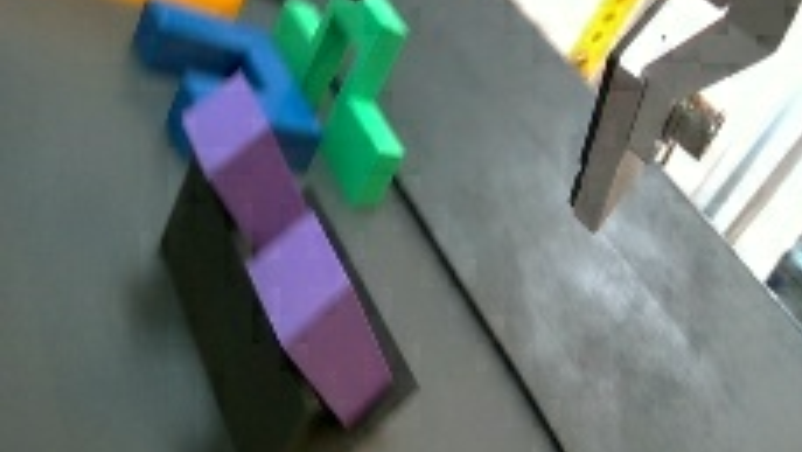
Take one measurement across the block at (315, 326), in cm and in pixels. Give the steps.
Real size ≈ 3.3 cm
Endpoints: (281, 344), (359, 305)
Size in the image = √((359 − 281)² + (344 − 305)²) = 87 px
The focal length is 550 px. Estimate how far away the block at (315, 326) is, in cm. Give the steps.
Depth = focal length × real size ÷ size in the image = 550 × 3.3 ÷ 87 = 20.9 cm
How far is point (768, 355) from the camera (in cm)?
41.9
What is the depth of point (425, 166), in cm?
50.1
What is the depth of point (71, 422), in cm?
20.9
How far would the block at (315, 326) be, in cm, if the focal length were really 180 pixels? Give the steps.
Depth = focal length × real size ÷ size in the image = 180 × 3.3 ÷ 87 = 6.8 cm
